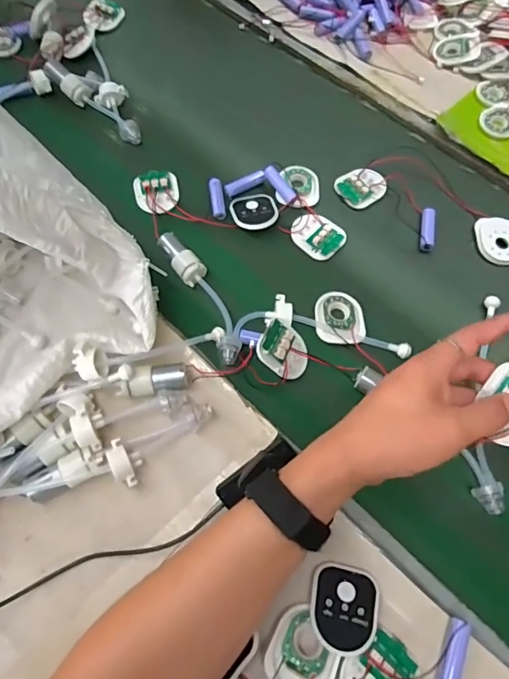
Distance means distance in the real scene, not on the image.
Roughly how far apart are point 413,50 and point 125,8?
0.44 metres

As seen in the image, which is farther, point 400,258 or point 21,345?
point 400,258

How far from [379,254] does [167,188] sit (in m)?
0.26

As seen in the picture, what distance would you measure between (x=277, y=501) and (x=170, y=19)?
2.342 ft

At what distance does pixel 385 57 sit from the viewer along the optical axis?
64.1 cm

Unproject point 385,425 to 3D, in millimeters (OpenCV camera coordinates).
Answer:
(86, 56, 314)

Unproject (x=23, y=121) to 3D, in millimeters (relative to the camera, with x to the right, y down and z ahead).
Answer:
(-300, -284, 592)

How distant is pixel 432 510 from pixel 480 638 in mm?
95

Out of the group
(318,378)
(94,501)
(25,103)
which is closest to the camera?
(94,501)

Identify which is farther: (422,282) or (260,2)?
(260,2)

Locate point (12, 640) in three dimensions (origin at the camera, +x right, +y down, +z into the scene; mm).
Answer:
(-184, 229, 360)

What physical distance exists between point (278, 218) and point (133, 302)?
206mm

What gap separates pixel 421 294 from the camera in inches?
20.41

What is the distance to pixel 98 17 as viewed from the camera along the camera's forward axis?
665 millimetres

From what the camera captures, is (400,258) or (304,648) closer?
(304,648)

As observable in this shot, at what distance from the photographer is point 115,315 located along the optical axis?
0.46 metres

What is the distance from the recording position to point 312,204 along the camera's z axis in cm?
53.3

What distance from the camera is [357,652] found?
35.1 cm

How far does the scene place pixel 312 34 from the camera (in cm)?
65.8

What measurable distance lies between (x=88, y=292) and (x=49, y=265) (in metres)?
0.05

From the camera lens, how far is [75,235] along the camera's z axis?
0.35 meters

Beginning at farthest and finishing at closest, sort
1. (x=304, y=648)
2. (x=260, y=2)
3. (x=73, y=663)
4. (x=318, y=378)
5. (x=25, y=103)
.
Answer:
(x=260, y=2) → (x=25, y=103) → (x=318, y=378) → (x=304, y=648) → (x=73, y=663)

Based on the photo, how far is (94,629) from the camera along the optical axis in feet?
1.01
